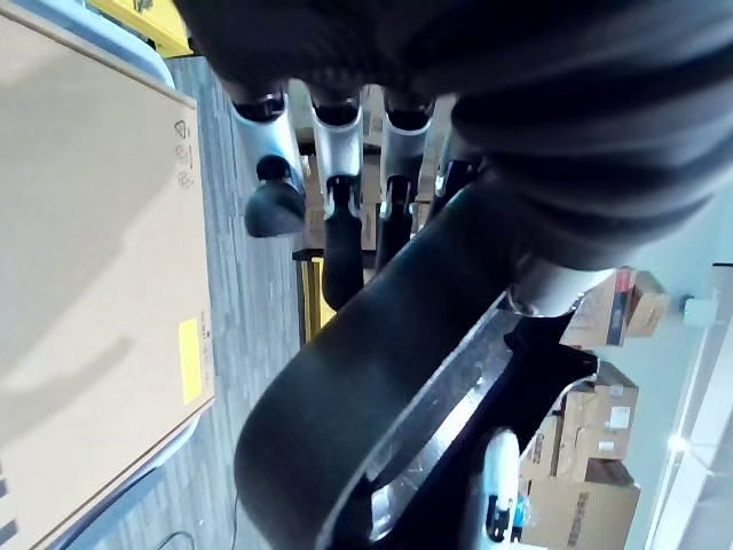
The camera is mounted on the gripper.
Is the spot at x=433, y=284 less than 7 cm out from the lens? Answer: Nope
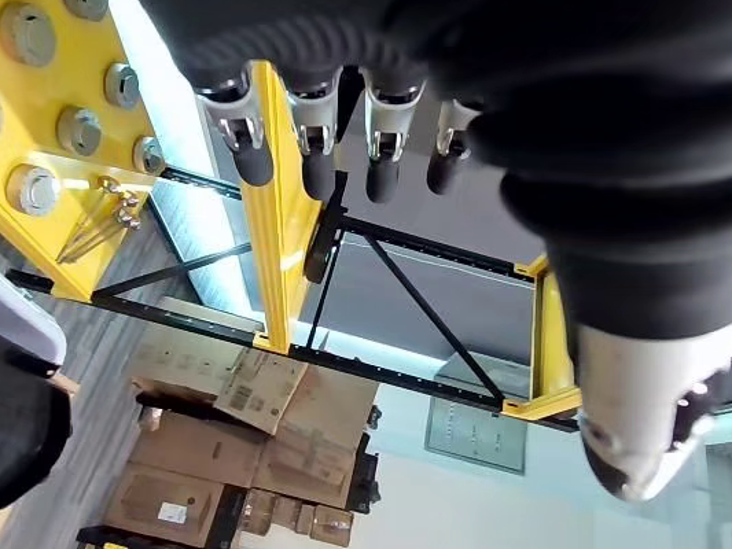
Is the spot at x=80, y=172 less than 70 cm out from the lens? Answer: Nope
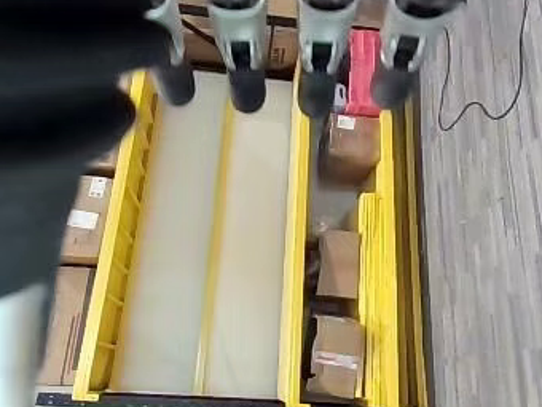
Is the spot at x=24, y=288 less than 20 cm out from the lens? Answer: Yep
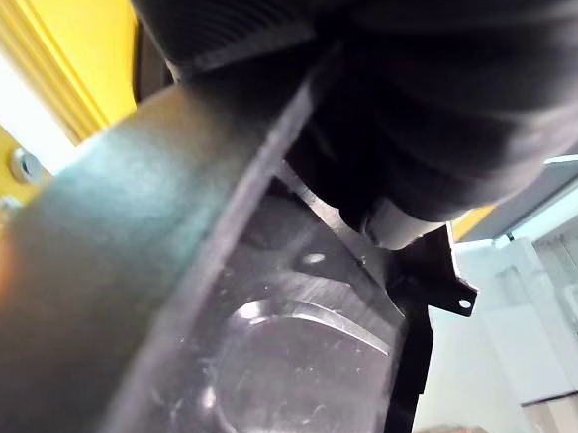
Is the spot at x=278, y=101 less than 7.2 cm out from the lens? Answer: Yep
